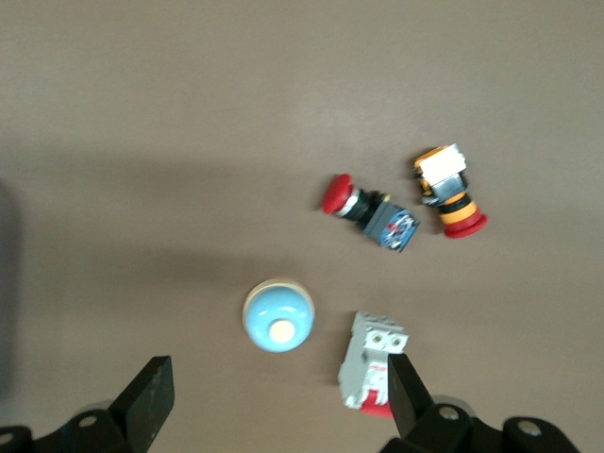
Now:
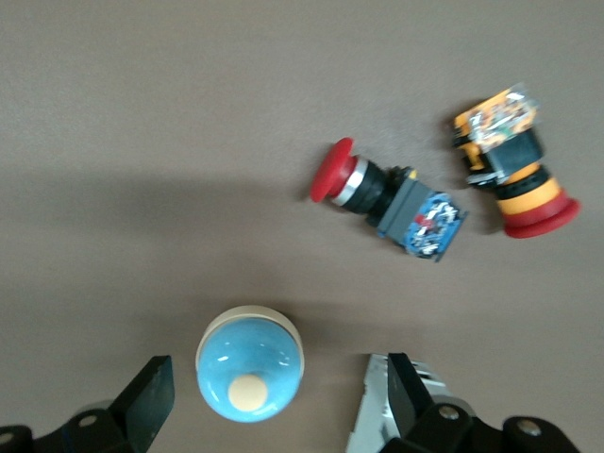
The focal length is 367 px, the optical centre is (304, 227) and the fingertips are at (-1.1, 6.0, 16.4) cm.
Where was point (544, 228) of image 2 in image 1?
[466, 233]
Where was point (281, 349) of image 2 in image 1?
[301, 307]
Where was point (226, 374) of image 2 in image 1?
[266, 322]
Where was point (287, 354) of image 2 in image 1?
[304, 310]
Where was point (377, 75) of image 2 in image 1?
[366, 130]
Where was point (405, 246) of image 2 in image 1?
[380, 243]
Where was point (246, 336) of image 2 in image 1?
[278, 298]
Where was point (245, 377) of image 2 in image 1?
[279, 323]
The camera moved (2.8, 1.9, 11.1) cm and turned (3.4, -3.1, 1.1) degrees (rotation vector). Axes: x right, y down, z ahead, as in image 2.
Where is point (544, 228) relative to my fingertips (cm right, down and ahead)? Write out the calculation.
Same point in image 1: (466, 233)
Lens distortion: small
With the camera's turn undone = (466, 233) rotated by (-3.4, 3.1, -1.1) degrees = (491, 252)
Parallax in x = 491 − 544 = -53 px
Pixels from centre = 491 − 304 = 187 px
Depth = (focal length × move right − pixels from centre × move ahead) / parallax = (367 × 2.8 − 187 × 11.1) / (-53) = (1027.6 − 2075.7) / (-53) = -1048.1 / (-53) = 19.8 cm
Right of the camera ≈ 13.1 cm
Down from the camera ≈ 0.0 cm
Offset = (right, down, depth) − fingertips = (13.1, 0.0, 19.8) − (-1.1, 6.0, 16.4) = (14.2, -6.0, 3.4) cm
Between the fingers? no
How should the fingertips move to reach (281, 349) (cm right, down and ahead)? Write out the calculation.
Same point in image 1: (301, 307)
Lens distortion: small
With the camera's turn undone = (301, 307) rotated by (-3.4, 3.1, -1.1) degrees = (323, 330)
Parallax in x = 323 − 281 = 42 px
Pixels from centre = 323 − 304 = 19 px
Depth = (focal length × move right − pixels from centre × move ahead) / parallax = (367 × 2.8 − 19 × 11.1) / 42 = (1027.6 − 210.9) / 42 = 816.7 / 42 = 19.4 cm
Right of the camera = (x − centre x) × depth / focal length = (281 − 304) × 19.4 / 367 = -1.2 cm
Down from the camera = (y − centre y) × depth / focal length = (349 − 227) × 19.4 / 367 = 6.4 cm
Offset = (right, down, depth) − fingertips = (-1.2, 6.4, 19.4) − (-1.1, 6.0, 16.4) = (-0.1, 0.4, 3.0) cm
Between the fingers? no
